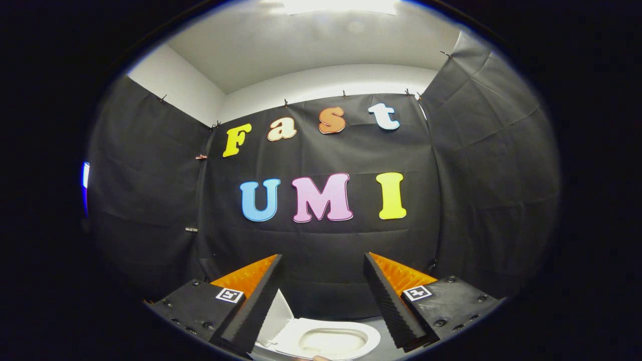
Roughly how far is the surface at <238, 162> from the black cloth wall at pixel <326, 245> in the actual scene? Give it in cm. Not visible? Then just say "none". Around 96.8 centimetres
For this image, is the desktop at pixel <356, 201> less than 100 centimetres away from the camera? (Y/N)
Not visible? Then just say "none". none
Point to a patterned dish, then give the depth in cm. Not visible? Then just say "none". none
